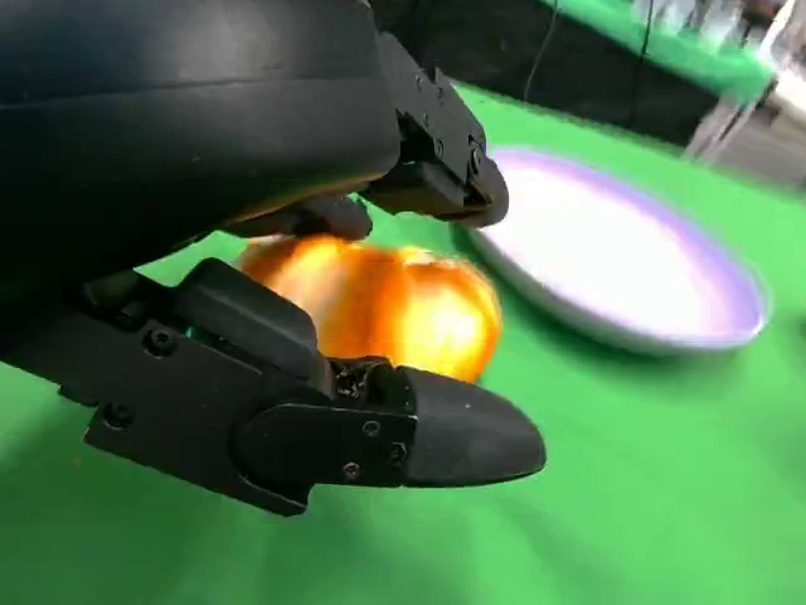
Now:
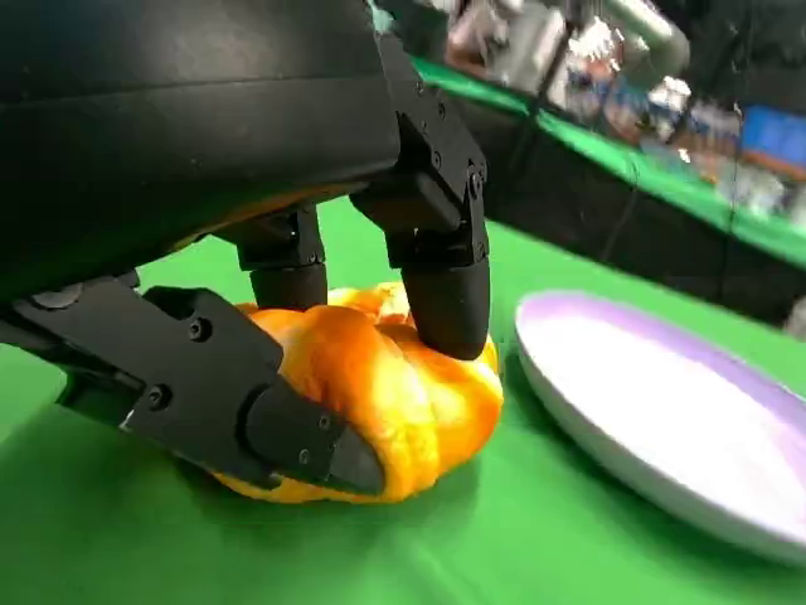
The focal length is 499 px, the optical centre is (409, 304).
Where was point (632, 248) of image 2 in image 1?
[552, 79]
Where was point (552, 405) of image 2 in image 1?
[503, 264]
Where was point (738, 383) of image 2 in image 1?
[647, 218]
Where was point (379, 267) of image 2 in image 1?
hidden
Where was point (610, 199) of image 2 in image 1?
[530, 27]
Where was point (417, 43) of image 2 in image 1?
out of view
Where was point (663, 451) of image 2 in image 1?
[589, 288]
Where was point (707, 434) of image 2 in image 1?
[622, 267]
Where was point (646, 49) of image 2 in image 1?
out of view
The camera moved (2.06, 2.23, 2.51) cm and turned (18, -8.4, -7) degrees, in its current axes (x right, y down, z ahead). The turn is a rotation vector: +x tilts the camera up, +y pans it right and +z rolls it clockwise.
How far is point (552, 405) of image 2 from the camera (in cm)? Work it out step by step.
In image 1: (503, 264)
Lens distortion: small
Corrected for the turn = (503, 264) rotated by (-18, 8.4, 7) degrees = (580, 442)
Shift in y = 442 - 405 = 37 px
Pixels from centre = 442 - 304 = 138 px
Depth = (focal length * move down - pixels from centre * move ahead) / shift = (499 * 2.23 - 138 * 2.51) / 37 = (1112.77 - 346.38) / 37 = 766.39 / 37 = 20.7 cm
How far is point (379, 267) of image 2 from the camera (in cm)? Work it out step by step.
In image 1: hidden, so can't triangulate
Depth by eye: about 32.4 cm
